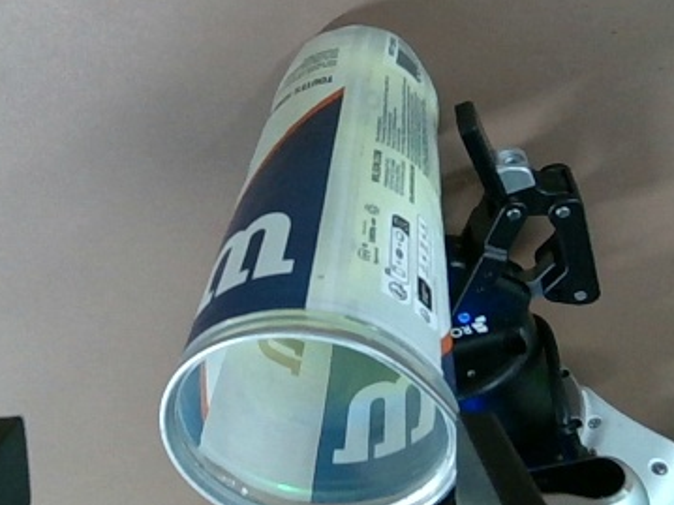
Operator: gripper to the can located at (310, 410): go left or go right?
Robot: right
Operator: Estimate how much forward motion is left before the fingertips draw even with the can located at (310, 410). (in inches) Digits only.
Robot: 2.5
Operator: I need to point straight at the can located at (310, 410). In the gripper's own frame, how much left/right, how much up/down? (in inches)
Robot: right: 0.7; down: 1.1
